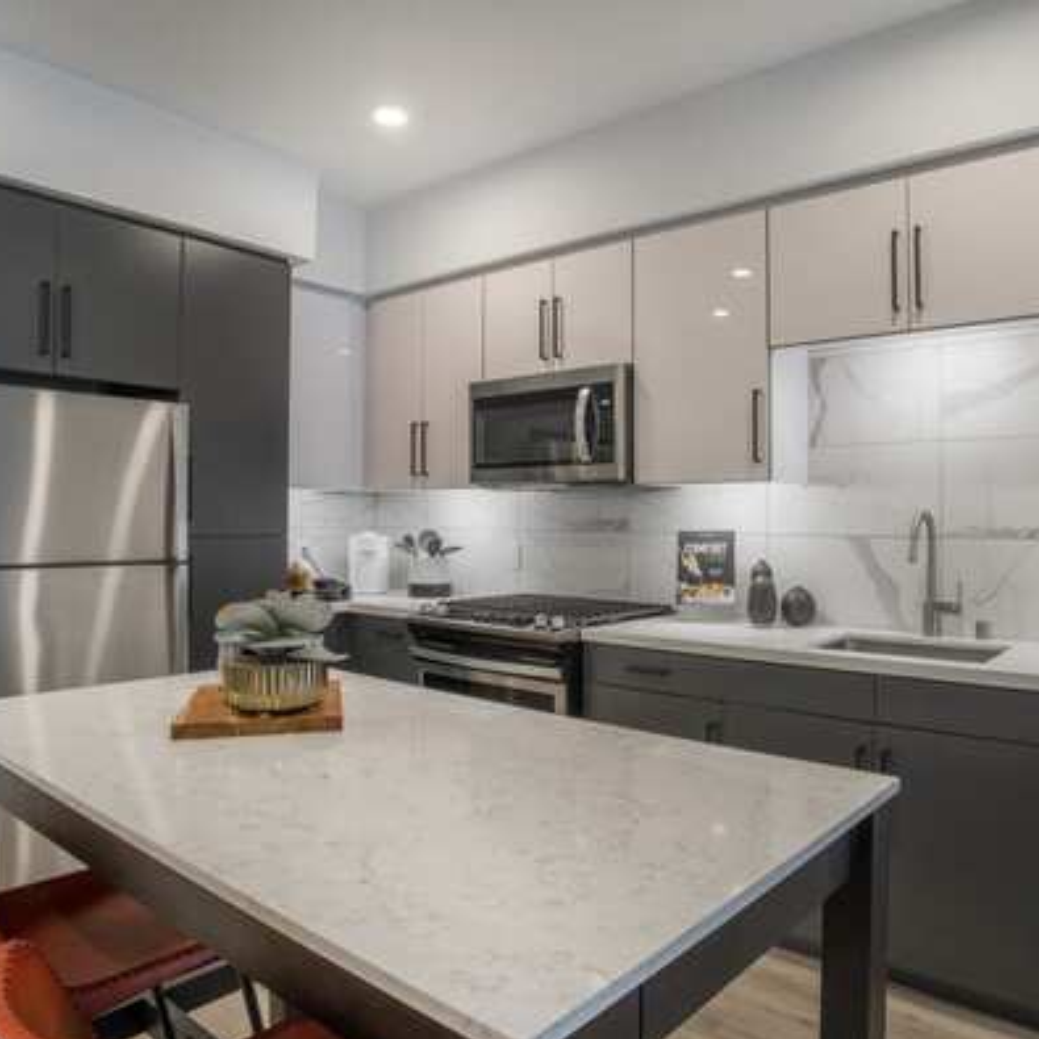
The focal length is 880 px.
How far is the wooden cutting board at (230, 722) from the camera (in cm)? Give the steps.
Opposite edges: (174, 717), (343, 707)
Physical size: about 30.5 cm
Size in pixels = sqrt((343 - 174)^2 + (717 - 707)^2) = 169 px
Depth = focal length * physical size / size in pixels = 880 * 30.5 / 169 = 158.8 cm
